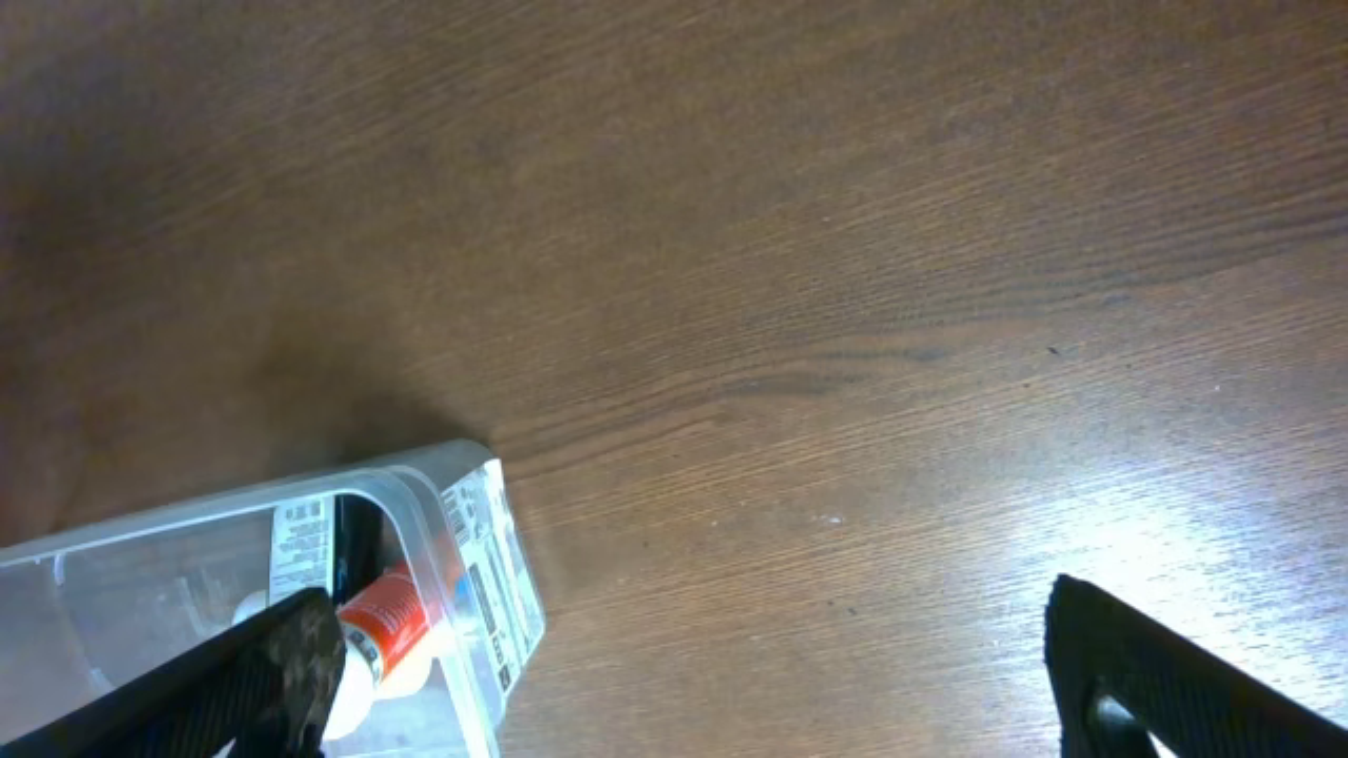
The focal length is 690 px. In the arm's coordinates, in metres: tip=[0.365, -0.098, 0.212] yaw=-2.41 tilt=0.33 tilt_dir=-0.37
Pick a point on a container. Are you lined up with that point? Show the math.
Container: pixel (129, 588)
Spot straight below the gripper: (743, 388)
Offset right in the image ≈ -0.348 m
Offset up in the image ≈ -0.128 m
Image right, in the arm's axes = (cos(yaw), sin(yaw)) = (cos(-2.41), sin(-2.41)) = (-0.744, -0.668)
Image up, in the arm's axes = (-sin(yaw), cos(yaw)) = (0.668, -0.744)
Move = offset right · image right + offset up · image up = -0.348 · (-0.744, -0.668) + (-0.128) · (0.668, -0.744) = (0.173, 0.328) m
New position = tip + move = (0.365, -0.098) + (0.173, 0.328) = (0.538, 0.230) m
Distance to move = √(0.173² + 0.328²) = 0.371 m
Lined up (within 0.02 m)? 0.371 ≥ 0.02, so no
